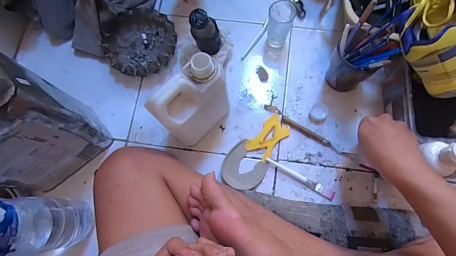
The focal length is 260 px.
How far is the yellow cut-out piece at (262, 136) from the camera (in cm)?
51.1
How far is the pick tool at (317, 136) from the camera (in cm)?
50.6
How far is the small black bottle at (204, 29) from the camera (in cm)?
49.0
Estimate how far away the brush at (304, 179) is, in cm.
48.9
